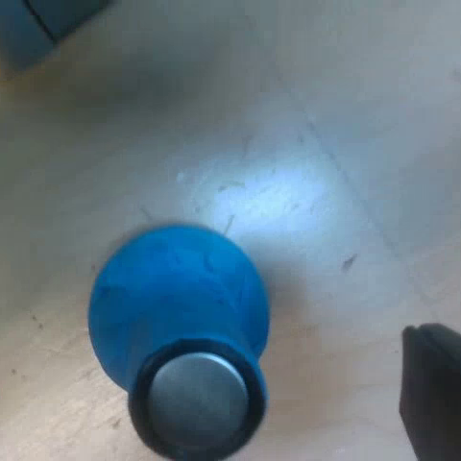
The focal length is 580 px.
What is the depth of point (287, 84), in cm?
16.0
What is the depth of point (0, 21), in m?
0.12
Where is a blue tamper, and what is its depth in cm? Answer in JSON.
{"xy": [180, 321], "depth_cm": 11.0}
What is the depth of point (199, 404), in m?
0.10
